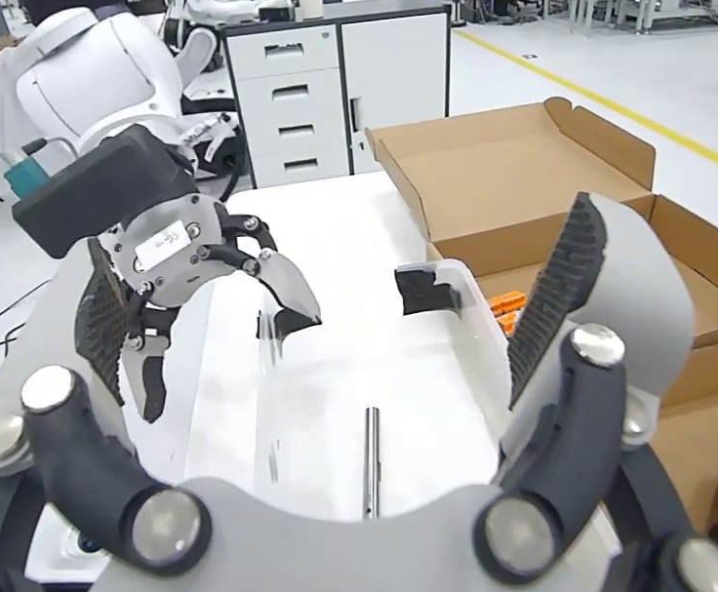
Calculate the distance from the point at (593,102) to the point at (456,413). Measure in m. About 3.123 metres.
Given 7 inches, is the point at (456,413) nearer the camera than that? Nope.
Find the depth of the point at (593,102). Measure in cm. About 288.1 centimetres.
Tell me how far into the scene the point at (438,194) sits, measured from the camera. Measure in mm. About 617 millimetres.
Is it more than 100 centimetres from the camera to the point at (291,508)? Nope.
